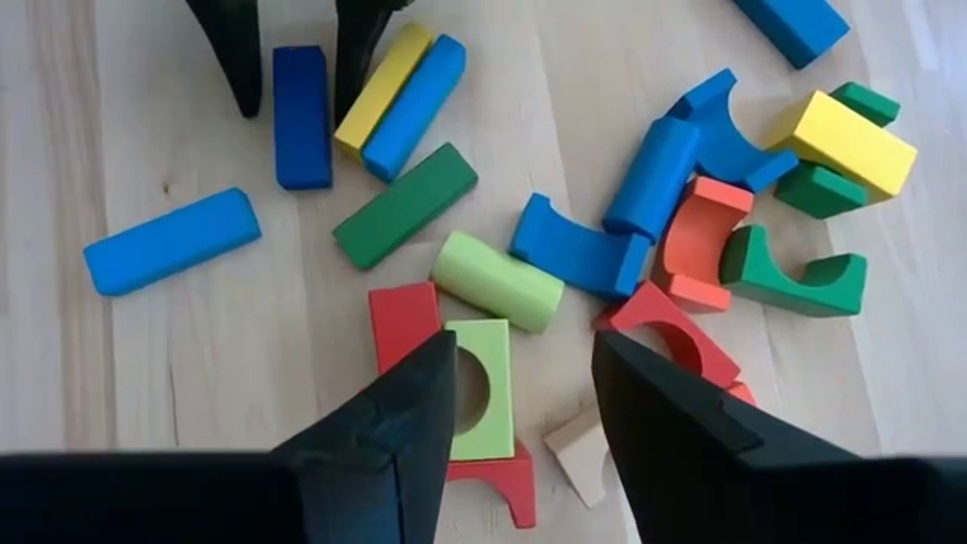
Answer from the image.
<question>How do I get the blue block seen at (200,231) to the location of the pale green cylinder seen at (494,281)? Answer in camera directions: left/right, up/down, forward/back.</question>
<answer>right by 0.140 meters, then down by 0.023 meters, then back by 0.006 meters</answer>
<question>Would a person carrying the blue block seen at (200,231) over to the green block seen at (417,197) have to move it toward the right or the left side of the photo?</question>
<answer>right</answer>
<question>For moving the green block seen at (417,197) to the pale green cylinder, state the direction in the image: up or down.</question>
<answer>down</answer>
